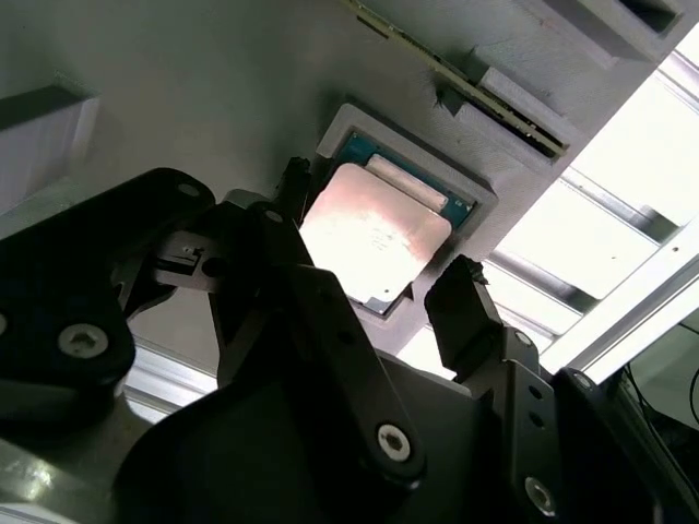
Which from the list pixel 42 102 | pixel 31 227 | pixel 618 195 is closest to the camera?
pixel 31 227

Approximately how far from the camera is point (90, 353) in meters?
0.061

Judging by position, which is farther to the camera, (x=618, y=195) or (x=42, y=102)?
(x=618, y=195)

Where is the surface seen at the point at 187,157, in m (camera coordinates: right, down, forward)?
(-0.054, -0.035, 0.147)

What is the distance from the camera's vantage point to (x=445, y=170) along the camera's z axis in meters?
0.133

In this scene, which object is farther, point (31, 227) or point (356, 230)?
point (356, 230)

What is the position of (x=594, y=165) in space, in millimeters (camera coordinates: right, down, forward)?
(86, -33, 149)

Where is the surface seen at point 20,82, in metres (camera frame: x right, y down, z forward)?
(-0.104, -0.056, 0.136)

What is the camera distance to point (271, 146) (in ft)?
0.472

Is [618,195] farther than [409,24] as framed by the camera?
Yes

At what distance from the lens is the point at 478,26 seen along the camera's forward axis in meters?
0.123

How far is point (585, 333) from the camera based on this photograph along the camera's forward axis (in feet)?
0.619

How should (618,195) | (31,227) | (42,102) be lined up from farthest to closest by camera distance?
(618,195), (42,102), (31,227)

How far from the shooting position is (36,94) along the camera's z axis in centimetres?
12.5

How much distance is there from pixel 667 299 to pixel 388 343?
11.7 centimetres

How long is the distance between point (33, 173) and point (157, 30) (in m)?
0.056

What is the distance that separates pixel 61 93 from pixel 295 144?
73 millimetres

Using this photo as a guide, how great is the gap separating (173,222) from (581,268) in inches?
6.02

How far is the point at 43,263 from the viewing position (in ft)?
0.229

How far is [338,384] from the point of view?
68 millimetres

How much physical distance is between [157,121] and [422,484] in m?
0.132

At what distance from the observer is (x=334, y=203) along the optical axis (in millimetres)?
137

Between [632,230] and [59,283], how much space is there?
7.09 inches
